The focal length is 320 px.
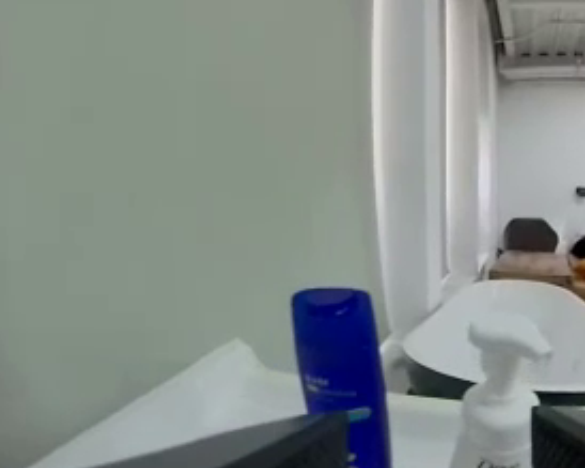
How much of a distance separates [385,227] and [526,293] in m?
0.834

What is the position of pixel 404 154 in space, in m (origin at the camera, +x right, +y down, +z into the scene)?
(0.355, -0.271, 1.021)

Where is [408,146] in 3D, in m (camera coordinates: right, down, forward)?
(0.365, -0.300, 1.009)

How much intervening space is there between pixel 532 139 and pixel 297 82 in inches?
138.22

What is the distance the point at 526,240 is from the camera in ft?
5.813

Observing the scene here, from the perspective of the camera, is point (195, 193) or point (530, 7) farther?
point (530, 7)

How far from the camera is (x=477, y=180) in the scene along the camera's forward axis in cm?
168.8

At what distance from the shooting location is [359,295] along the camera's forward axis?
18.6 cm

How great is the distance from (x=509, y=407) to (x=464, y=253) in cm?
190.5

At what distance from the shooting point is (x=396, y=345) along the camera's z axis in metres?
0.984

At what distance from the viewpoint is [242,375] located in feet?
1.327

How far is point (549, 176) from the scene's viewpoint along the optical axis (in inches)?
110.12

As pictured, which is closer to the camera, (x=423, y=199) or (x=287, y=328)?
(x=287, y=328)

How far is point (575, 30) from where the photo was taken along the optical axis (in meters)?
2.109

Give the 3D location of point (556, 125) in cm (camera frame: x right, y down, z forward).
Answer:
(281.9, -135.7, 269.9)

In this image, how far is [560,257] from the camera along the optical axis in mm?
1518

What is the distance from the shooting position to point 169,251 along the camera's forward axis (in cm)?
51.2

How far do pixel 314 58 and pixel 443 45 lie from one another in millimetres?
1377

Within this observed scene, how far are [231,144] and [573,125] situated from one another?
3.845 m

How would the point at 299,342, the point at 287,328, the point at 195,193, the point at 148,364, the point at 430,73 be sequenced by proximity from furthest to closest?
the point at 430,73 → the point at 287,328 → the point at 195,193 → the point at 148,364 → the point at 299,342

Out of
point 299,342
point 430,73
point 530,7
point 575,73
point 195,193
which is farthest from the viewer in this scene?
point 575,73

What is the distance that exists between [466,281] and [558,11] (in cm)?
270.8

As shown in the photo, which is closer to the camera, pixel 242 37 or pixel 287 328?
pixel 242 37
